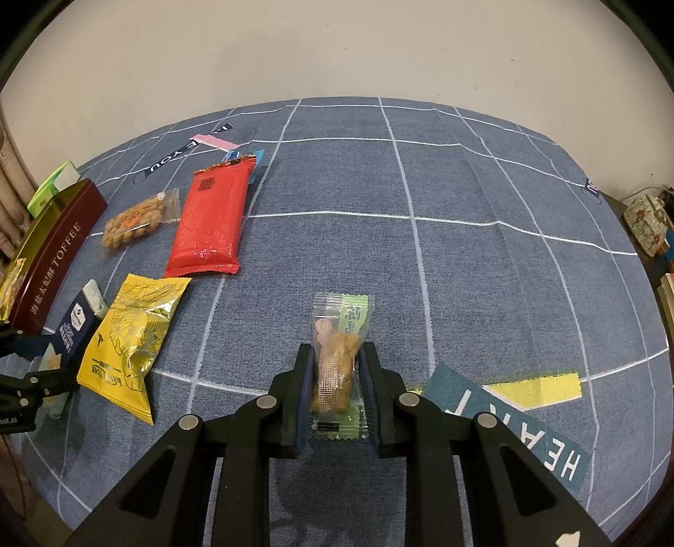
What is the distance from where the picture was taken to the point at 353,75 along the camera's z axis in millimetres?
305

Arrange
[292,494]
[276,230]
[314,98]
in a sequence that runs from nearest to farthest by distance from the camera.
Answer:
[292,494] → [276,230] → [314,98]

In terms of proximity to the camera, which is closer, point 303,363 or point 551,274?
point 303,363

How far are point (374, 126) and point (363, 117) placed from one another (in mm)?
36

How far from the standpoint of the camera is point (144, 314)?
0.393 ft

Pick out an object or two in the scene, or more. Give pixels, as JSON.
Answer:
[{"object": "small clear-and-green wrapped snack", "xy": [339, 357]}]

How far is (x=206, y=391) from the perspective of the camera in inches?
4.63

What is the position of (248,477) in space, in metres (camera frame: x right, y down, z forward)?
(-0.021, 0.046, 0.047)

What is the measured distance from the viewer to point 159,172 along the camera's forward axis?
24.9 cm

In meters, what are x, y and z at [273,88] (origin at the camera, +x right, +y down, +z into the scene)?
(-0.103, -0.324, 0.326)

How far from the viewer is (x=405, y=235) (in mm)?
169

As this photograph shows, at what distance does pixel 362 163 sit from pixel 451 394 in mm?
200

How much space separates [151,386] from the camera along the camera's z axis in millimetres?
117

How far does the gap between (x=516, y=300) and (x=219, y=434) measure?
17.3 centimetres

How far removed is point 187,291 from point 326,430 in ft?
0.399

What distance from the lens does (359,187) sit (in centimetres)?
19.8

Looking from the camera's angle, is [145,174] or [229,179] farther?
[145,174]

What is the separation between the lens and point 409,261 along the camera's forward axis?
15.7 centimetres
